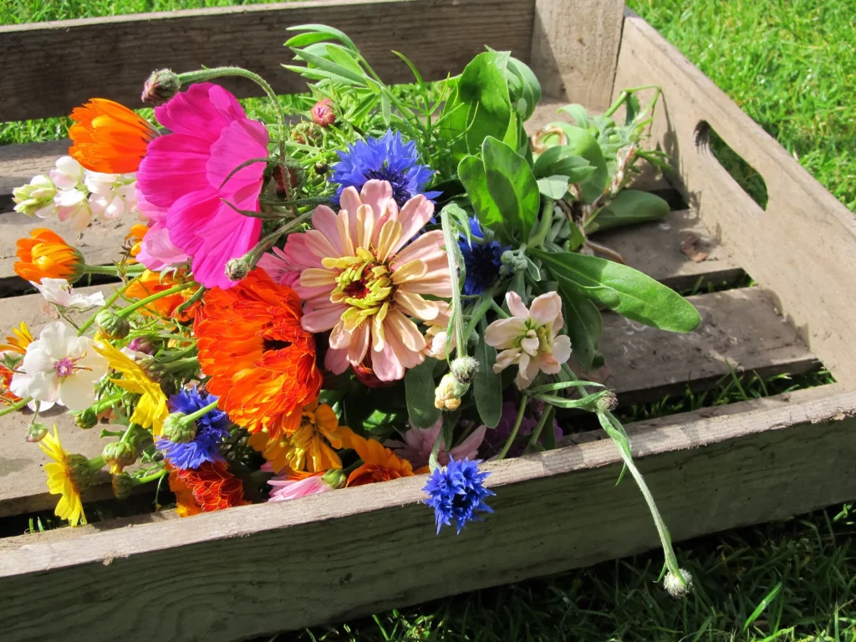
**Question:** From this vantage point, how far off is the orange marigold flower at (257, 354)? Tell me briefly.
**Answer:** 0.45 m, roughly.

**Question:** For this image, determine the depth of the green leaf at (622, 290). Tell me briefly.
**Answer:** The camera is 0.49 m from the green leaf at (622, 290).

**Question:** Tell me how far it is between the orange marigold flower at (257, 354) and the blue cornflower at (384, 167). Tell me briefly.
**Answer:** Just about 0.09 m.

**Question:** How far back from the spot at (273, 549) is the spot at (370, 427) along the optical axis? Tell me briefly.
**Answer:** Something like 0.07 m.

**Question:** is the camera less than 0.3 m away from the bouquet of flowers
(Y/N)
**Answer:** N

**Question:** From the viewpoint of this shot, is the spot at (152, 413) under 0.2 m away? (Y/N)
**Answer:** N

**Question:** Guess how far the blue cornflower at (384, 167) is from the lens. Tell me briefly.
**Answer:** That's 0.47 m.

**Question:** 0.87 m — is the spot at (431, 271) closer than that to the camera? (Y/N)
**Answer:** Y

